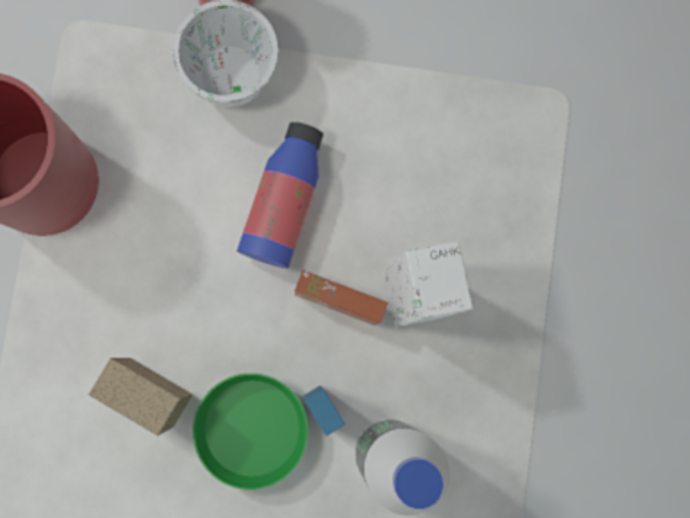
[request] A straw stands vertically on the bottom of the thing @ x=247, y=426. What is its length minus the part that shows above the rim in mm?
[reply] roughly 25 millimetres
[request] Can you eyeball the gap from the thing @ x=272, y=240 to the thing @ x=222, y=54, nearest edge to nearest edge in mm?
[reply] roughly 34 millimetres
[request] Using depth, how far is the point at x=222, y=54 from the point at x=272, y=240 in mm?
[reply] roughly 176 millimetres
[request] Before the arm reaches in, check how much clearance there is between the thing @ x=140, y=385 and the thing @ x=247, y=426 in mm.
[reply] roughly 10 millimetres
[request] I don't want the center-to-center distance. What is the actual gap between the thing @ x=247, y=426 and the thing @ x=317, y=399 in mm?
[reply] roughly 4 millimetres
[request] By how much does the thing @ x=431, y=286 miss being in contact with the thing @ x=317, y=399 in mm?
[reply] roughly 78 millimetres
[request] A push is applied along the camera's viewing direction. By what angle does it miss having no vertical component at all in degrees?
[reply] roughly 83°
